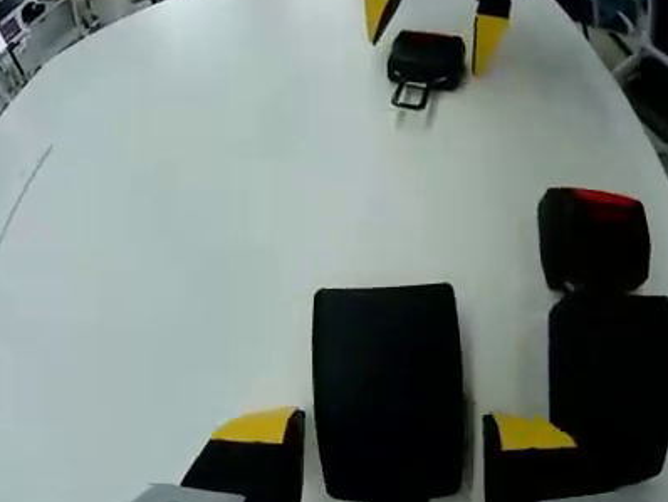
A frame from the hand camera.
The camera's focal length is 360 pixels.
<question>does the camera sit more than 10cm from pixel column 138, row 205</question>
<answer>yes</answer>
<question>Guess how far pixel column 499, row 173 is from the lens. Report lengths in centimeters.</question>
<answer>Depth: 17.6cm.</answer>
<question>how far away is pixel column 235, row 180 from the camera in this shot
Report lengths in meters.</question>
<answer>Looks like 0.206m.</answer>
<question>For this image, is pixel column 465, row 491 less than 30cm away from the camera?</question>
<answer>yes</answer>
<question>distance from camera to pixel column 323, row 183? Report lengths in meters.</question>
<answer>About 0.192m.</answer>
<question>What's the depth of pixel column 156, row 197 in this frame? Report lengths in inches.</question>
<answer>Depth: 8.4in.</answer>
